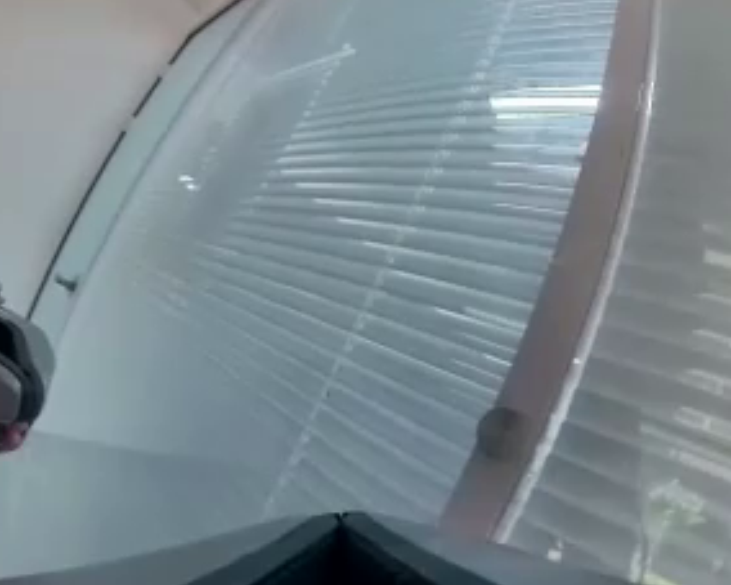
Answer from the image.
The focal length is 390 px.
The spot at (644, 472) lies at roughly 6.2 in from the camera.
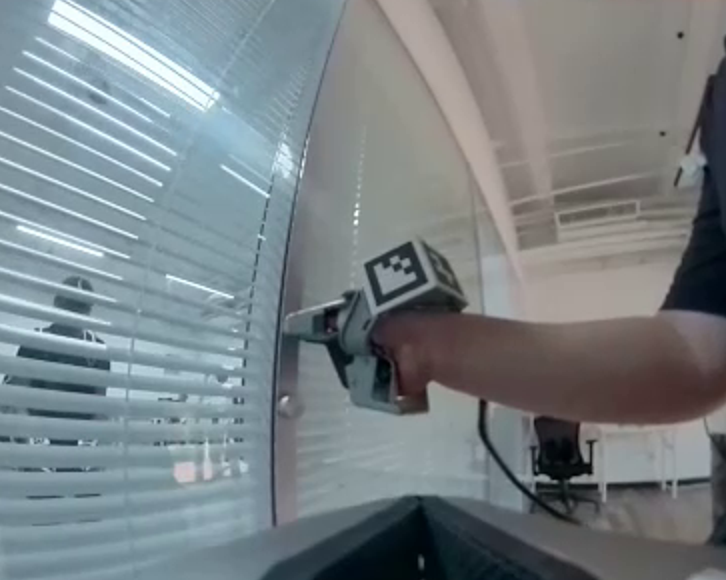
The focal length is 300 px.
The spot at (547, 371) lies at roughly 7.6 in from the camera.
